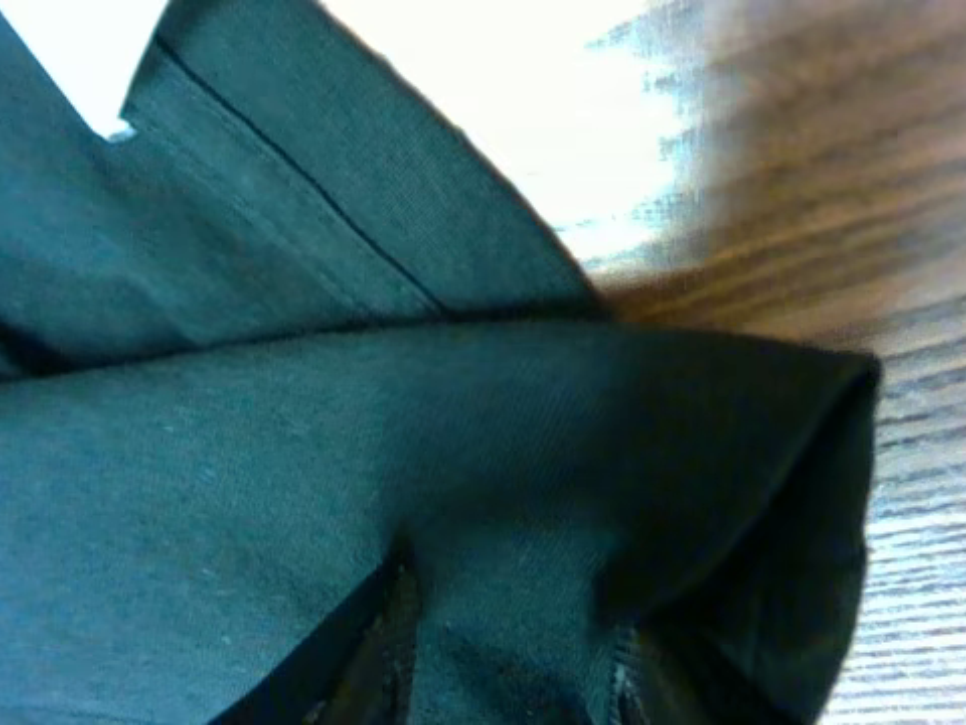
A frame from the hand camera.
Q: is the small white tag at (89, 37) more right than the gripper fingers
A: no
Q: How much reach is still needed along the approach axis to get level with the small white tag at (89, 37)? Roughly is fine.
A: 22mm
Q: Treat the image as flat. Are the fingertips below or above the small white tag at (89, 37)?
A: below
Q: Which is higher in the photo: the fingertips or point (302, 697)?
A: the fingertips
